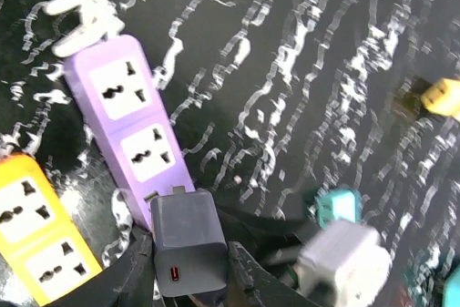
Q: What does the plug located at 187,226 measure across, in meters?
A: 0.026m
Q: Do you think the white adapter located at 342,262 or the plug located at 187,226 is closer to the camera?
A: the plug
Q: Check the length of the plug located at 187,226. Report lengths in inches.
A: 1.7in
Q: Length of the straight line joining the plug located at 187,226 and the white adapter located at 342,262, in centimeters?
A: 8.2cm
